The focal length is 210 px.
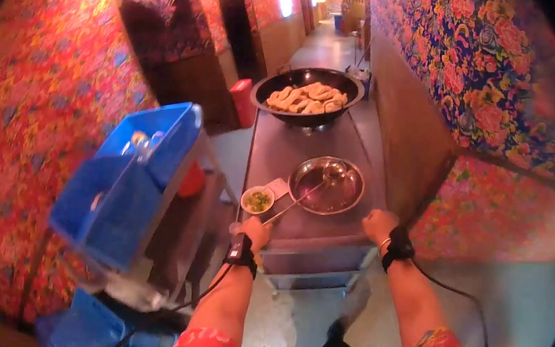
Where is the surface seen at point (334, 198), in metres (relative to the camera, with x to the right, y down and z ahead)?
(0.199, 0.084, 0.718)

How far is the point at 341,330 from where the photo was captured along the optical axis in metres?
1.062

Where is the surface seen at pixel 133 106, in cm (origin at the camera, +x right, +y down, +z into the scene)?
(-93.5, -45.7, 111.2)

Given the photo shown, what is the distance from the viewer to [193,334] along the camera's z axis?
0.652 feet

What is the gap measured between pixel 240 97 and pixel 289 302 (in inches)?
77.97

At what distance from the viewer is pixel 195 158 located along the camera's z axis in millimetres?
1121

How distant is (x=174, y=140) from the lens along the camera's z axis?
2.646 ft

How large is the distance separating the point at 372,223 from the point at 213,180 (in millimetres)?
1014

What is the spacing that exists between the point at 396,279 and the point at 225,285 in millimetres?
309

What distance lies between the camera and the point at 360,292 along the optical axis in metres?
1.164

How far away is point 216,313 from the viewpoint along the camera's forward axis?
25.1 cm

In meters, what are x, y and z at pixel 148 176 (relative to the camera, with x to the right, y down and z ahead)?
(-0.474, 0.006, 0.685)

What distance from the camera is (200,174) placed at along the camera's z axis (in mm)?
1158

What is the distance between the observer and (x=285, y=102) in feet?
3.135

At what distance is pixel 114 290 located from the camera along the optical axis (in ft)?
1.708
